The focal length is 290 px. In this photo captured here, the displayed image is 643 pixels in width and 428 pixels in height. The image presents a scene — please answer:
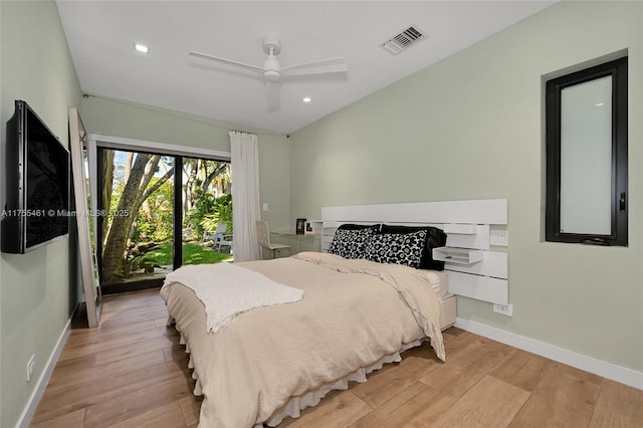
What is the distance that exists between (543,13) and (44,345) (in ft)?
14.0

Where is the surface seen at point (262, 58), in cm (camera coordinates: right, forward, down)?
(-59, 285, -155)

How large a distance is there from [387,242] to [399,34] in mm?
1863

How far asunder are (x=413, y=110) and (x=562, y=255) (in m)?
1.93

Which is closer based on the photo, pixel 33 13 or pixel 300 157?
pixel 33 13

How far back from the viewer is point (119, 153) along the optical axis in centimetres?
400

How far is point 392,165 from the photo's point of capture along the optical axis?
3.36m

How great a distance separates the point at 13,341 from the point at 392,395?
6.54 feet

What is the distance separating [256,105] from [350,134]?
1.37 m

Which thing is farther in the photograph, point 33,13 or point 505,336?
point 505,336

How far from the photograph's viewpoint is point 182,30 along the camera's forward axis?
243 centimetres

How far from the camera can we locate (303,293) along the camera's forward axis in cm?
182

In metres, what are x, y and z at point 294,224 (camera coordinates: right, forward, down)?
(-0.49, 5.23, 0.19)

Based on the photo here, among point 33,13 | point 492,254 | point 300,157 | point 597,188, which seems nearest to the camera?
point 33,13

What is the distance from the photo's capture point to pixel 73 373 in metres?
1.95

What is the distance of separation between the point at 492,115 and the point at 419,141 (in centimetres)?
74

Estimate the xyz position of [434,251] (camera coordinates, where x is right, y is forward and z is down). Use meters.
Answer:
(1.02, 2.57, 0.34)

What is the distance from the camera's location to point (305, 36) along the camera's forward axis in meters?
2.50

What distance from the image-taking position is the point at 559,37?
2.12 metres

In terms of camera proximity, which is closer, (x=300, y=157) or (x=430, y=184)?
(x=430, y=184)

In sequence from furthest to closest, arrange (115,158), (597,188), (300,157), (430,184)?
(300,157) → (115,158) → (430,184) → (597,188)

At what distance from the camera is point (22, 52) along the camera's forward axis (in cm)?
153

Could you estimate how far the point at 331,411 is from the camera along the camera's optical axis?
1.57 m
